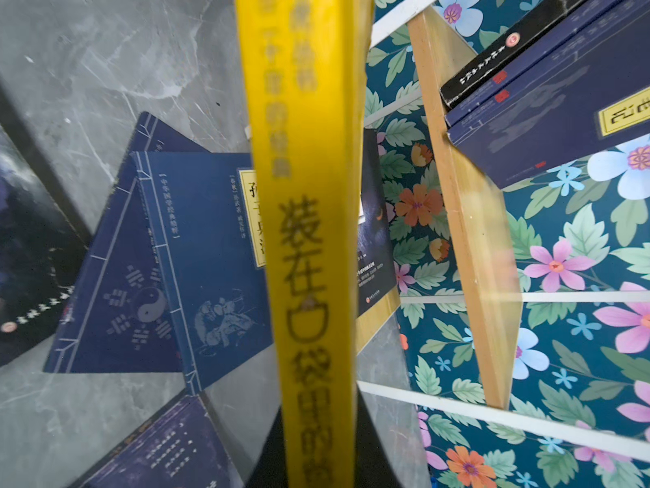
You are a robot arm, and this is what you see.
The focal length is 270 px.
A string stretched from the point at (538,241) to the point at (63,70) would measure 559 millimeters.
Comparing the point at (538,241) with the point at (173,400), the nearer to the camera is the point at (173,400).
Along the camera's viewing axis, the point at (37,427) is 170 millimeters out.
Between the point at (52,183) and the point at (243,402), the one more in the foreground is the point at (52,183).
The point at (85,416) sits 187 millimeters from the camera.
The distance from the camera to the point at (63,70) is 193 millimeters.
